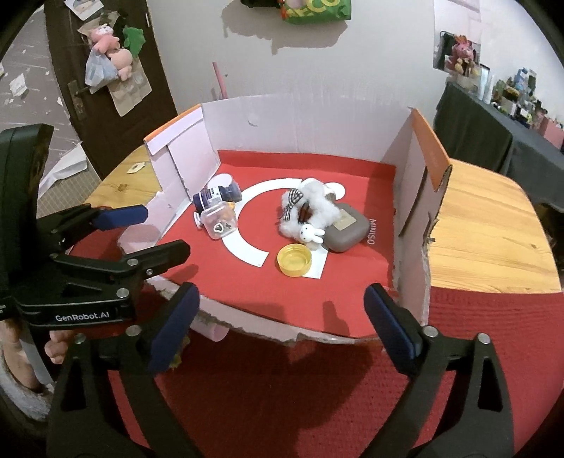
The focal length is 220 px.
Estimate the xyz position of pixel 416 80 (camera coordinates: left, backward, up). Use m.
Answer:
(-0.728, -0.801, 0.772)

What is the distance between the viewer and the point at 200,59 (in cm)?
105.7

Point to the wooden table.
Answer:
(494,232)

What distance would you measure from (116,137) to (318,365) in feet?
4.956

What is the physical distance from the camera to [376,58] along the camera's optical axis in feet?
2.631

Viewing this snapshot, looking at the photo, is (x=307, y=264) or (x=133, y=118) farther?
(x=133, y=118)

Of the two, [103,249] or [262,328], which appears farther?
[103,249]

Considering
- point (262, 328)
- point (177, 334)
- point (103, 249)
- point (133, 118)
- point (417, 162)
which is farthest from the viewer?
point (133, 118)

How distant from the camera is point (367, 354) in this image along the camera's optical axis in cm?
13.6

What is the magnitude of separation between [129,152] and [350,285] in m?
1.526

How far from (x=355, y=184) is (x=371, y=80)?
3.455ft

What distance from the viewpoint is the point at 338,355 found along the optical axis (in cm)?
14.0

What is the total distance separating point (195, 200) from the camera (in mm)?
245

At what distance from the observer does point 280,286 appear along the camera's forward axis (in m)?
0.182

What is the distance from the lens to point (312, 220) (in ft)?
0.642

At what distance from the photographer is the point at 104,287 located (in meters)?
0.082

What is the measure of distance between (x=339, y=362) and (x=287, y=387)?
44mm

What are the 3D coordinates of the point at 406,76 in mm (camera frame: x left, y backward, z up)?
(-667, -812, 787)
